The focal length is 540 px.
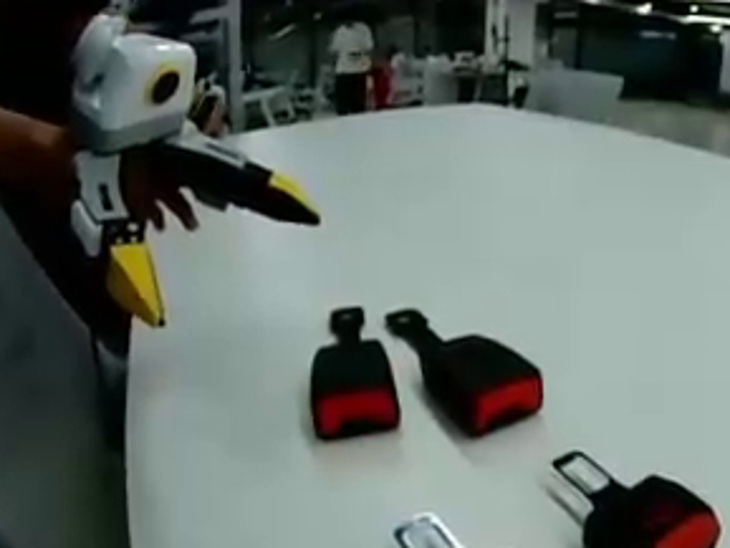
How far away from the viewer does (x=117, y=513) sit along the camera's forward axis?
0.295 meters

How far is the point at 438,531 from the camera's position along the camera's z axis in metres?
0.235

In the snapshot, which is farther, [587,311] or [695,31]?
[695,31]

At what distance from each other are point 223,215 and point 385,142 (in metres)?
0.534

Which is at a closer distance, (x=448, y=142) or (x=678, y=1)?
(x=448, y=142)

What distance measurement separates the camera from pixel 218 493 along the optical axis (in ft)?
0.908

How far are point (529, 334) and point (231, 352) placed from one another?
235mm

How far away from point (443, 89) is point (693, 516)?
5.435 m

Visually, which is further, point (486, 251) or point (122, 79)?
point (486, 251)

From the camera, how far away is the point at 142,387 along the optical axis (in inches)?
15.20

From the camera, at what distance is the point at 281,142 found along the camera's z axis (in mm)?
1367

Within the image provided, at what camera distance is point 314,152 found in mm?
1170

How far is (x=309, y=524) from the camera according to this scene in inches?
9.83

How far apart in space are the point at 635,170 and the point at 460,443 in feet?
2.582

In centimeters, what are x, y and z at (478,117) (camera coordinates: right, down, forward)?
(32.3, -48.4, 157.1)

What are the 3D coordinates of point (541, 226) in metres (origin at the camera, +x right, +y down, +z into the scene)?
(0.208, -0.060, 0.616)

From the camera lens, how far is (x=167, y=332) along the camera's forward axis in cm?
46.7

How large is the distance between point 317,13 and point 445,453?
6.878 metres

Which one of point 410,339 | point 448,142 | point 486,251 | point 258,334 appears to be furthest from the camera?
point 448,142

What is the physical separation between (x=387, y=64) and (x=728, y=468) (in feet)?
18.746

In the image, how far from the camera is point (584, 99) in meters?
1.562

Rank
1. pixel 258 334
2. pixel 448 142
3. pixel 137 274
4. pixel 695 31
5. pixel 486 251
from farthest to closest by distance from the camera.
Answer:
1. pixel 695 31
2. pixel 448 142
3. pixel 486 251
4. pixel 258 334
5. pixel 137 274

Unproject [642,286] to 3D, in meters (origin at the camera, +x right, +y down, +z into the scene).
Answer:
(0.254, 0.007, 0.448)
